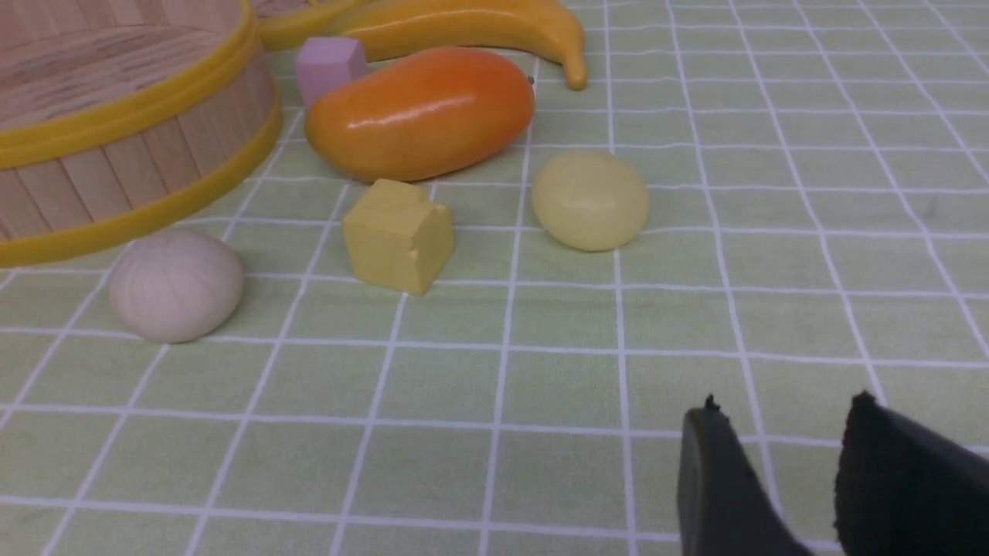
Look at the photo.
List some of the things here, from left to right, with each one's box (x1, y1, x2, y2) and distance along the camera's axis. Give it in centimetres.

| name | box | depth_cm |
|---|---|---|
| wooden basket | [0, 0, 282, 266] | 32.1 |
| white garlic bulb | [109, 229, 244, 344] | 28.2 |
| purple block | [295, 37, 369, 110] | 41.1 |
| yellow block | [342, 179, 454, 296] | 29.6 |
| pale yellow potato | [532, 149, 650, 252] | 31.6 |

